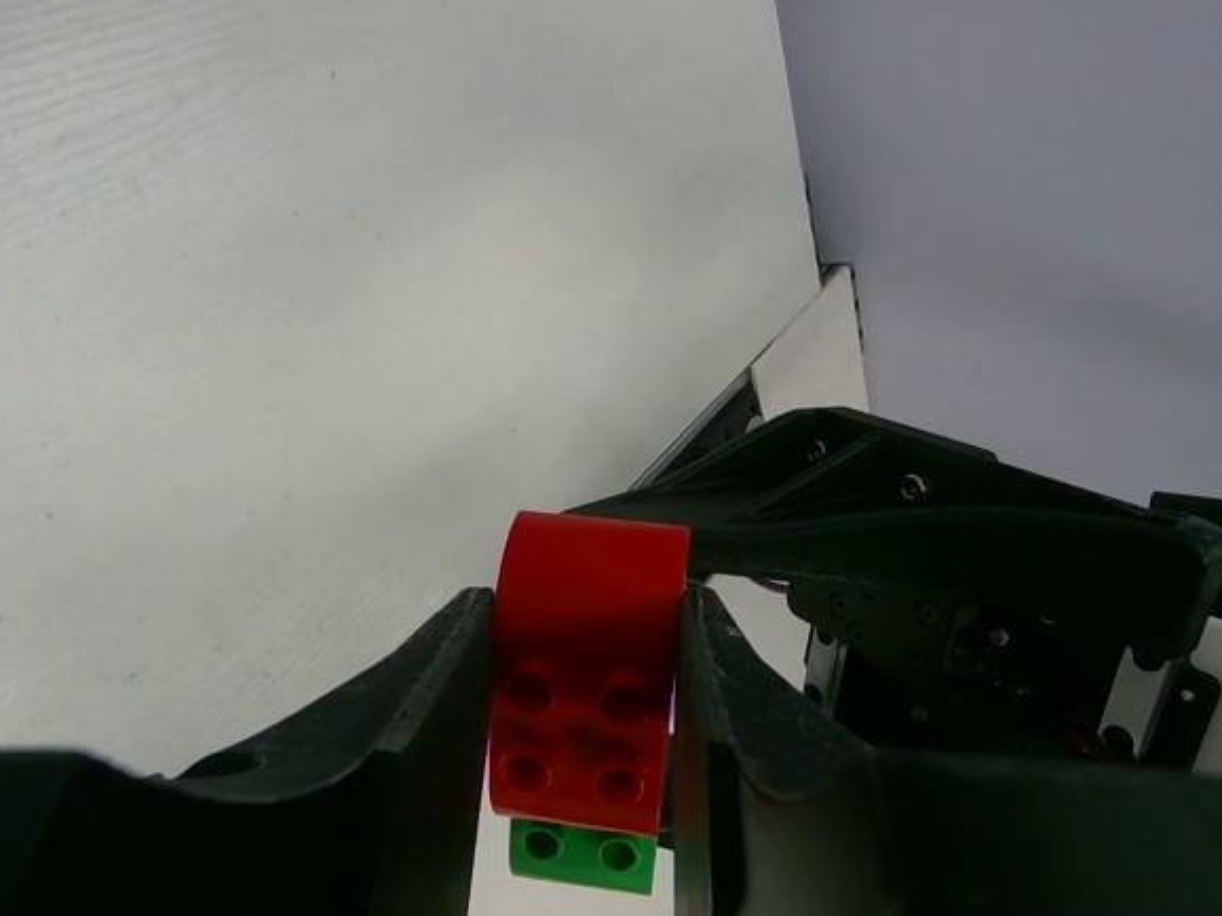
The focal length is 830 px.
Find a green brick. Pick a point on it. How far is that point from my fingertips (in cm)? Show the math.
Where the fingertips would meet: pixel (570, 609), depth ≈ 14.9 cm
Green brick: pixel (575, 855), depth ≈ 16.7 cm
Ahead = object depth - fingertip depth = 16.7 - 14.9 = 1.8 cm
Right of the fingertips ≈ 0.0 cm
Down from the fingertips ≈ 5.2 cm
Straight-line distance = sqrt(ahead^2 + right^2 + down^2) = sqrt(1.8^2 + 0.0^2 + 5.2^2) = 5.5 cm
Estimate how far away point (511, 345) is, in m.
0.455
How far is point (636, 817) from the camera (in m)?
0.147
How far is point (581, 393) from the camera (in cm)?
50.7
